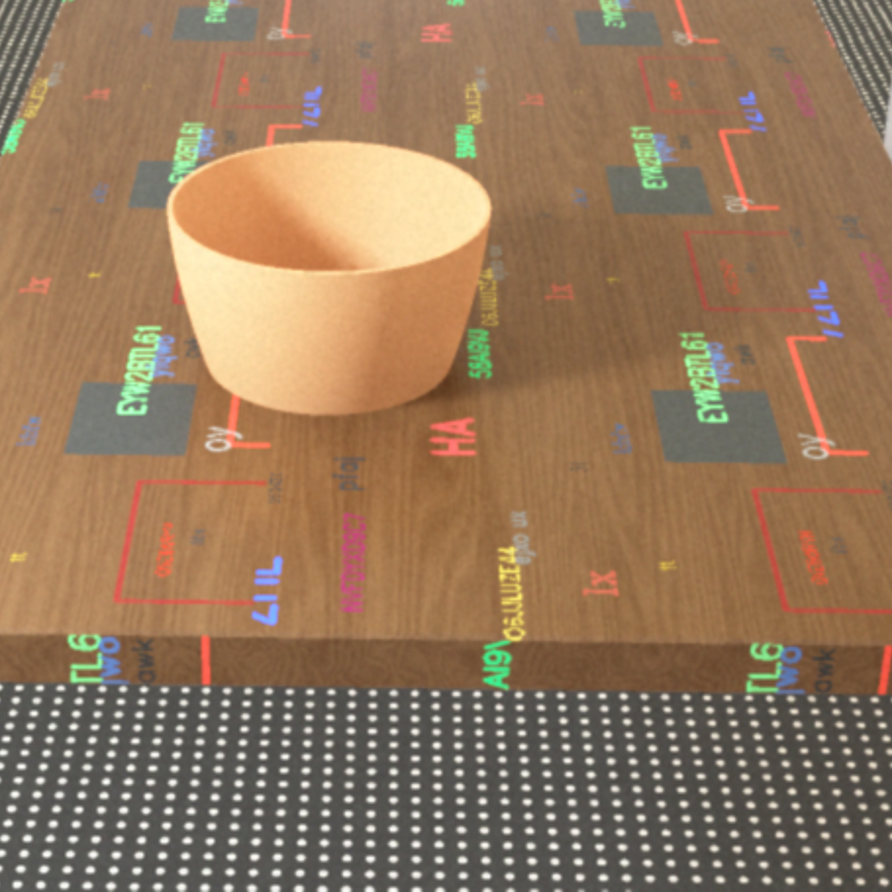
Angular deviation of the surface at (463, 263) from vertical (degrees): 6 degrees
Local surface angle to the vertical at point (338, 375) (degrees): 14 degrees
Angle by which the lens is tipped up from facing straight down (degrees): 60 degrees
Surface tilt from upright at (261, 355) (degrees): 13 degrees
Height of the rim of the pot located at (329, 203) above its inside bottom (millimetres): 85 mm
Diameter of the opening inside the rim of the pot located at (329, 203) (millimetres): 164 mm
